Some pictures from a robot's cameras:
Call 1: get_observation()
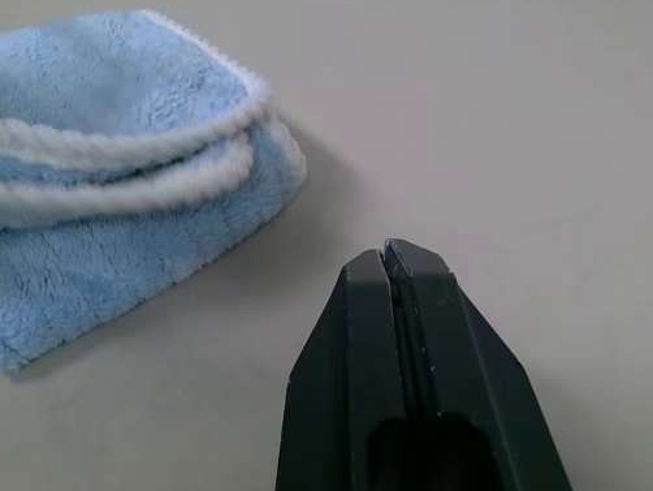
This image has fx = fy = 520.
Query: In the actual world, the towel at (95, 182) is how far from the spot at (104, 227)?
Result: 1.7 cm
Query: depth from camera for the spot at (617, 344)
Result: 14.4 cm
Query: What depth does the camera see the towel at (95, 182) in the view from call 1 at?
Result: 13.4 cm
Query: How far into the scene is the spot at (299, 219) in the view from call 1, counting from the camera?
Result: 18.5 cm
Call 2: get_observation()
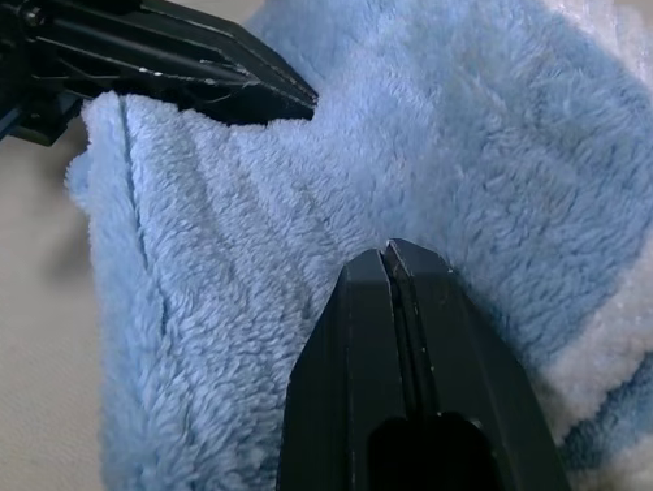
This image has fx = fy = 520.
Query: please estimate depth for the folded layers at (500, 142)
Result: 9.0 cm
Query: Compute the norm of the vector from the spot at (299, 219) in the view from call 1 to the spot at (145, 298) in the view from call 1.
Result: 5.9 cm
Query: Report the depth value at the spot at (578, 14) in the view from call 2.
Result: 9.0 cm
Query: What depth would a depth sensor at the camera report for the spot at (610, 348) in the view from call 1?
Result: 14.3 cm
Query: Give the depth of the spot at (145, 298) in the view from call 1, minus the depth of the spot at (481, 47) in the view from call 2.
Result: 6.0 cm
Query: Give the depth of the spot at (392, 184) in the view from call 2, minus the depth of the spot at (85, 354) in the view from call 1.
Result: -4.8 cm
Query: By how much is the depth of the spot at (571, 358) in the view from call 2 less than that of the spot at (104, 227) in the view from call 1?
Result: 7.7 cm
